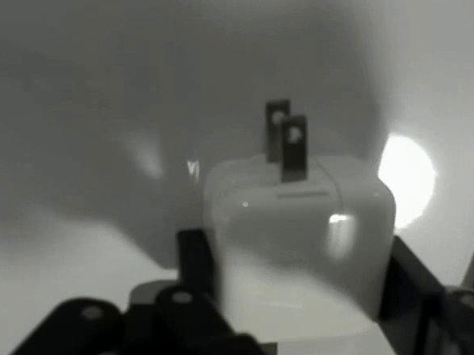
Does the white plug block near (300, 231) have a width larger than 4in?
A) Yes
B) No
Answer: B) No
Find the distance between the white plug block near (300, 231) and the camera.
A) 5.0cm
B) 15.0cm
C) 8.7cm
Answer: B) 15.0cm
